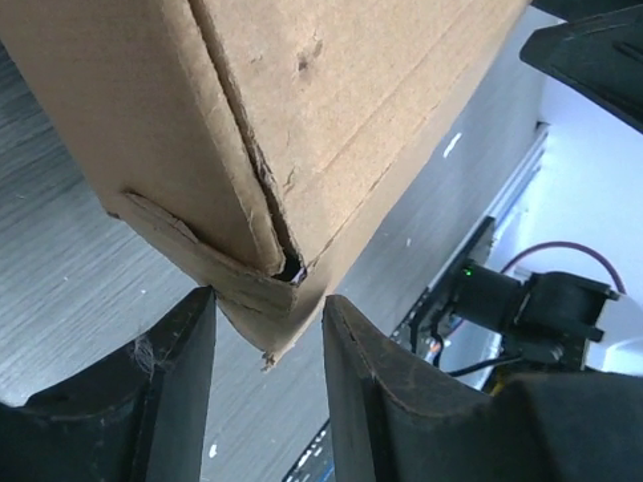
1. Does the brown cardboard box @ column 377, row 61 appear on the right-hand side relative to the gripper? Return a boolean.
true
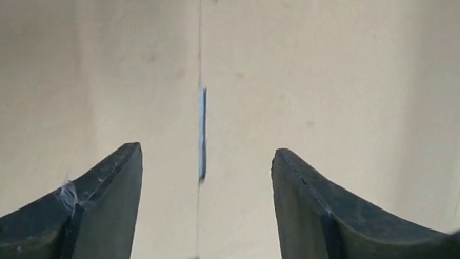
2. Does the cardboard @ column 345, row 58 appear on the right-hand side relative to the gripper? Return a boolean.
true
